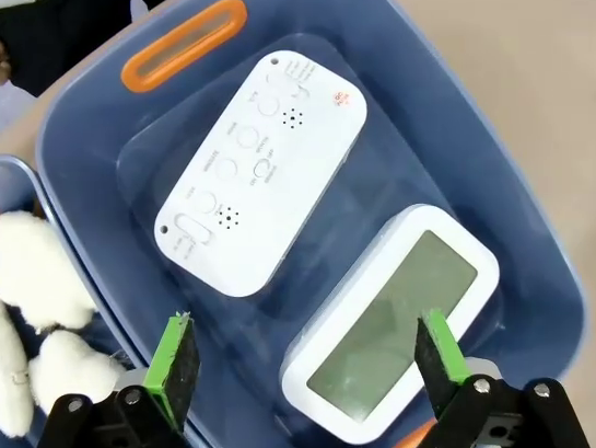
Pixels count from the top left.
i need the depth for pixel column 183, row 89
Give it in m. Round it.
about 0.25 metres
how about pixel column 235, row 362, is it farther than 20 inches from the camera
no
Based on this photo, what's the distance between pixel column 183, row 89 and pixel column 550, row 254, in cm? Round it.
about 25 centimetres
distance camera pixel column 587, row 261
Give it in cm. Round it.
about 27 centimetres
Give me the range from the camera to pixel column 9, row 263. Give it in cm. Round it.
about 21 centimetres
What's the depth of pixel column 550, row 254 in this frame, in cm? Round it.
about 18 centimetres
